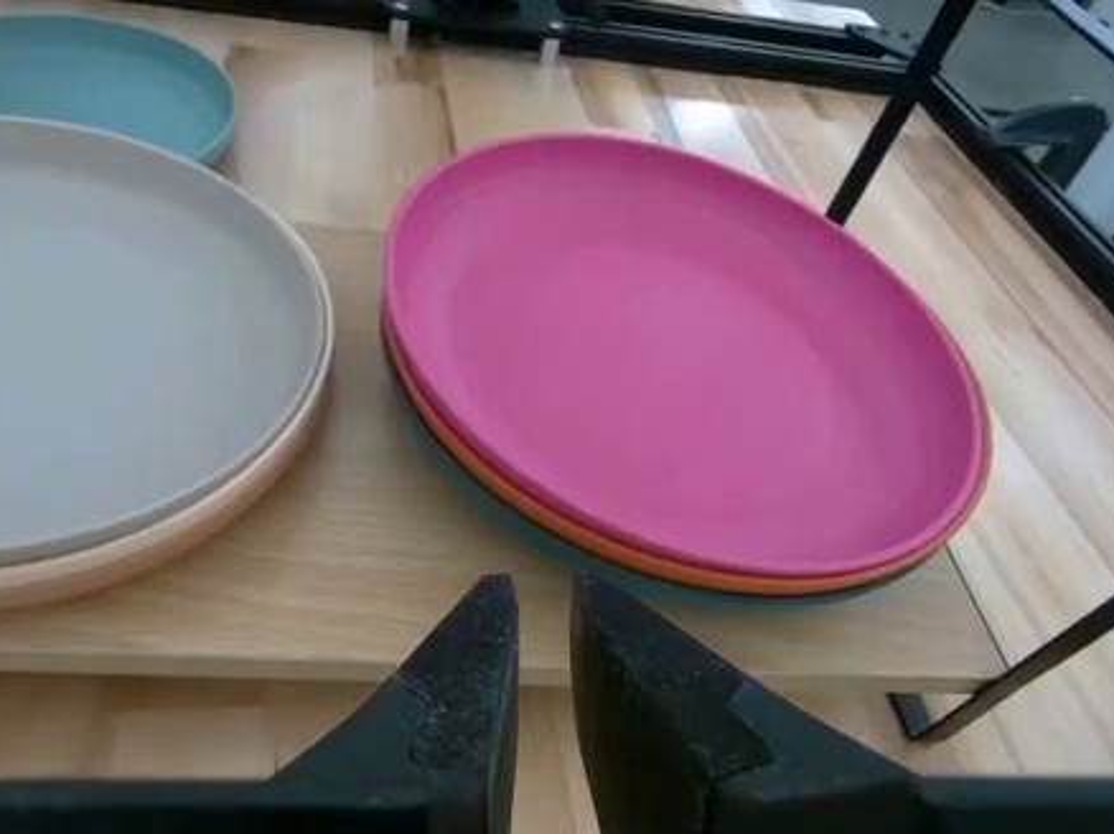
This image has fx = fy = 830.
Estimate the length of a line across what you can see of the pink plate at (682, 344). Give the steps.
Actual size ≈ 18.9 cm
Edge pixels: (388, 256), (986, 486)
Size in pixels = √((986 - 388)² + (486 - 256)²) = 641 px
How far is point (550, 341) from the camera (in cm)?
27.9
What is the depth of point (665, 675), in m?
0.076
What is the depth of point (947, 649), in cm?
25.2
